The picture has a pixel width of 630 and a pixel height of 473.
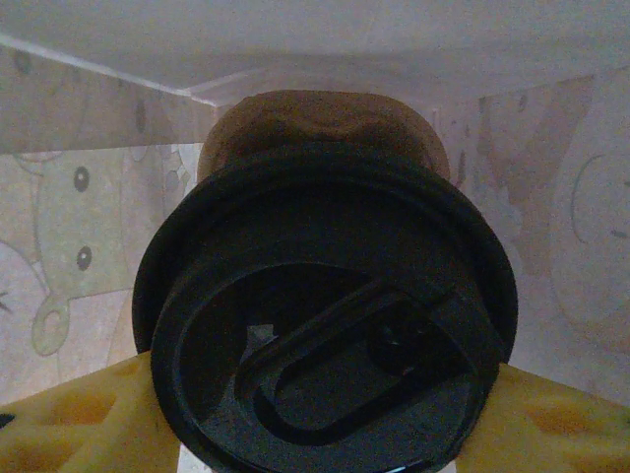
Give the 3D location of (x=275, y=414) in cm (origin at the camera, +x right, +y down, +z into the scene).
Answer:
(-0.8, 3.8, 8.3)

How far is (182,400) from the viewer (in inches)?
3.11

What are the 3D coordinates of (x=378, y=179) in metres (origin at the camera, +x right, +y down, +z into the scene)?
(0.014, -0.012, 0.080)

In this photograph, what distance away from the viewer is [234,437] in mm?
84

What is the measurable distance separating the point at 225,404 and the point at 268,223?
40 mm

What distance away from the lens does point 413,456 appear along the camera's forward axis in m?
0.084

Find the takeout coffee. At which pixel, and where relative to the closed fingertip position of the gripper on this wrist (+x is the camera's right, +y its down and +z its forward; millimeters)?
(325, 325), offset (1, -17, -20)

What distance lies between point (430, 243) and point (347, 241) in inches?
0.80

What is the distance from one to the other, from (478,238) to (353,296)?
1.30 inches

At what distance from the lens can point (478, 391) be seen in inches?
2.96

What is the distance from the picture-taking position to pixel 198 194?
0.081 m

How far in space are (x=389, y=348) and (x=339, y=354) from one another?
0.010 meters

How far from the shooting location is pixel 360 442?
0.275 ft

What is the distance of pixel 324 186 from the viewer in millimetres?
82

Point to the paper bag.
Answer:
[79, 227]

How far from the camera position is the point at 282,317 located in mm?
78
